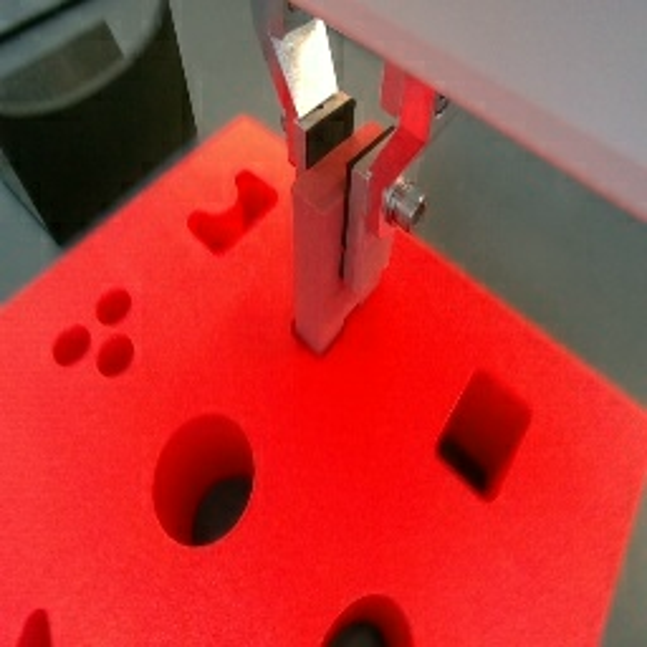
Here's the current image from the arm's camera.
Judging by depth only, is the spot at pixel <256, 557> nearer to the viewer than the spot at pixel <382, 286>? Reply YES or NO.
YES

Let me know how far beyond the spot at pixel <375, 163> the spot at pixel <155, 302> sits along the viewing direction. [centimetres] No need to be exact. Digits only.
6

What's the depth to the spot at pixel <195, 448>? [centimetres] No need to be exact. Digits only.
16

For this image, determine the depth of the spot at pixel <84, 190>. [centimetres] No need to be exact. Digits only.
26

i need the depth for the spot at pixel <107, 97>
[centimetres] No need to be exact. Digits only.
25

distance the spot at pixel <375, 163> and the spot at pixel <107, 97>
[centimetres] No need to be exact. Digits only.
21

